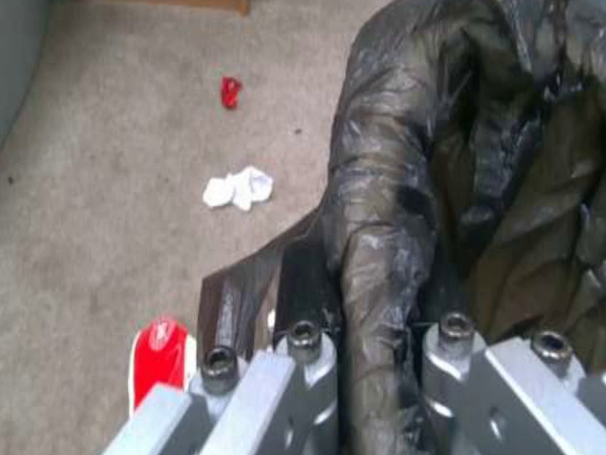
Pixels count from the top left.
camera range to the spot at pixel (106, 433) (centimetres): 54
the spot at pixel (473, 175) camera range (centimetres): 17
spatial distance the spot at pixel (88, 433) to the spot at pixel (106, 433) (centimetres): 2
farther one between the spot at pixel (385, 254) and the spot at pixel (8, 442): spot at pixel (8, 442)
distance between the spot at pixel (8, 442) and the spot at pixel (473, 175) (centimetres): 58
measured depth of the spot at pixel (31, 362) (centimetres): 57
